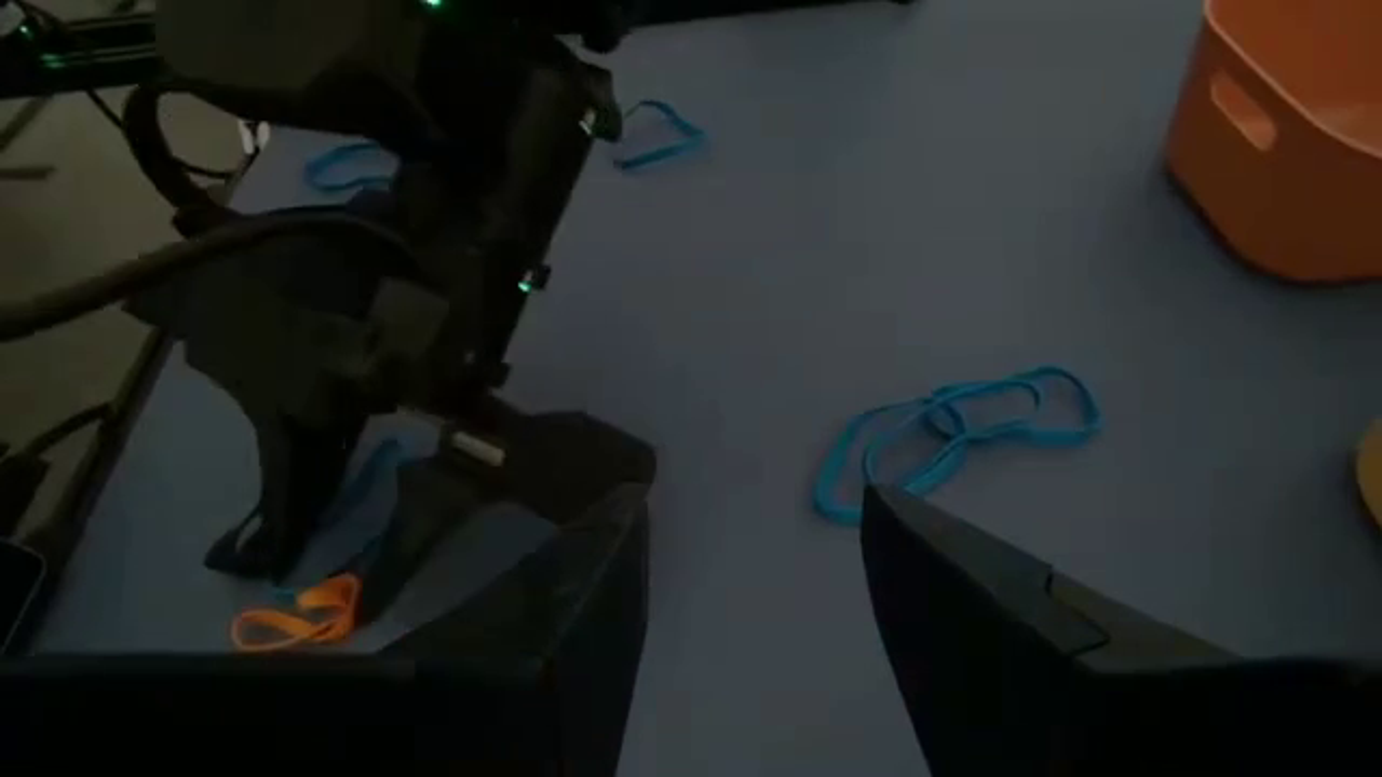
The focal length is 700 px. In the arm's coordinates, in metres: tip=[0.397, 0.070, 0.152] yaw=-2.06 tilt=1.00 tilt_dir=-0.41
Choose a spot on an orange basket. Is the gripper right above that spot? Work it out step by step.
Orange basket: at (1275, 143)
Where the gripper would land: (783, 725)
Offset right in the image ≈ 0.224 m
Offset up in the image ≈ 0.210 m
Image right, in the arm's axes = (cos(yaw), sin(yaw)) = (cos(-2.06), sin(-2.06)) = (-0.470, -0.883)
Image up, in the arm's axes = (-sin(yaw), cos(yaw)) = (0.883, -0.470)
Move = offset right × image right + offset up × image up = 0.224 × (-0.470, -0.883) + 0.210 × (0.883, -0.470) = (0.080, -0.296) m
New position = tip + move = (0.397, 0.070) + (0.080, -0.296) = (0.477, -0.226) m
Length of the move = √(0.080² + (-0.296)²) = 0.307 m
Lined up (within 0.02 m)? 0.307 ≥ 0.02, so no
